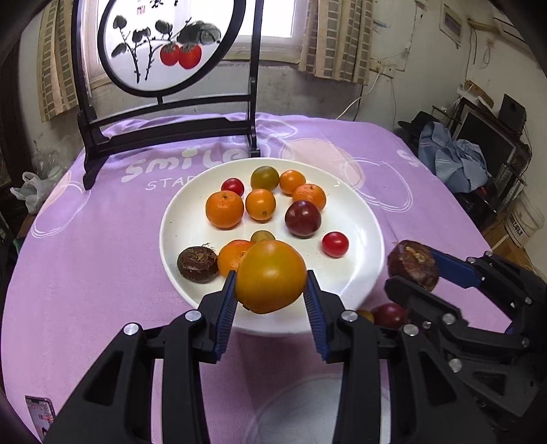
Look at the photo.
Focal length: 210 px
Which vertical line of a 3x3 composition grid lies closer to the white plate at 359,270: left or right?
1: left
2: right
2
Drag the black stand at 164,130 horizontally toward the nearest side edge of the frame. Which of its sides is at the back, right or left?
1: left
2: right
2
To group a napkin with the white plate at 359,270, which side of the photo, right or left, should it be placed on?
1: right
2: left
1
